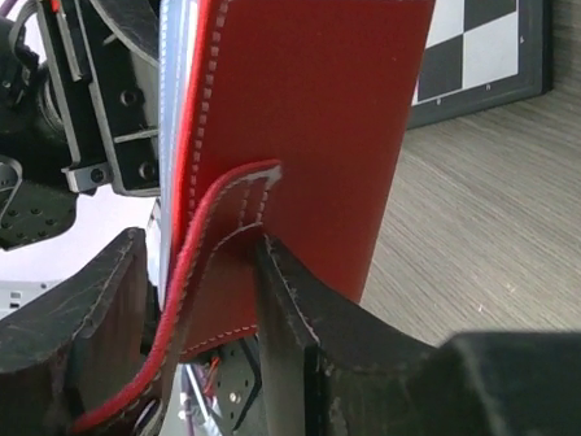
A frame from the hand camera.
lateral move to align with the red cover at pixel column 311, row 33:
2.5 cm right
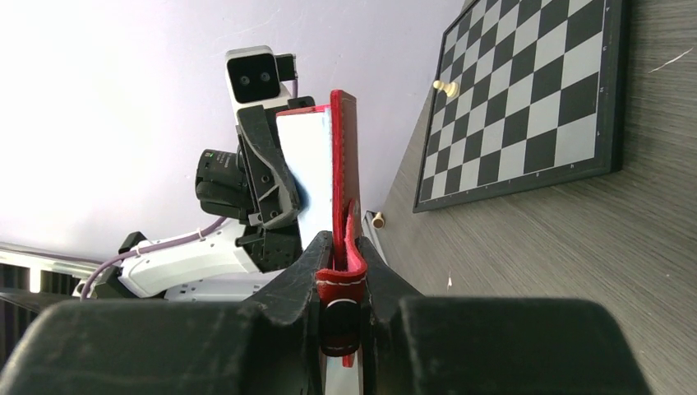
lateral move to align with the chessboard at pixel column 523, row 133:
16.9 cm right
